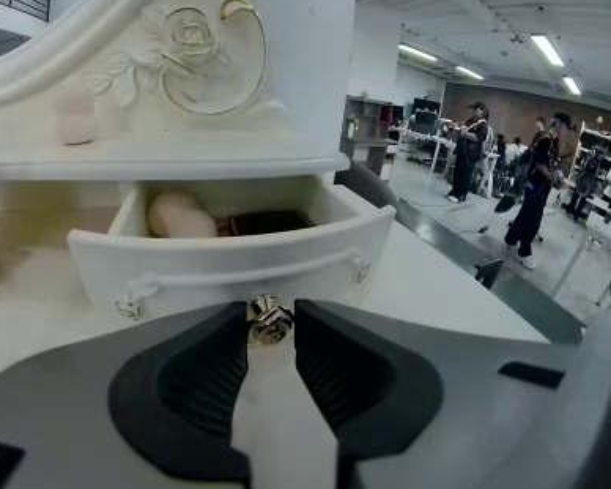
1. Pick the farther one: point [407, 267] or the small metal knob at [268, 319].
point [407, 267]
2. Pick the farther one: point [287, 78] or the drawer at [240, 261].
point [287, 78]
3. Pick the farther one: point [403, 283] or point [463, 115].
point [463, 115]
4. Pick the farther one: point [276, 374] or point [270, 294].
point [276, 374]
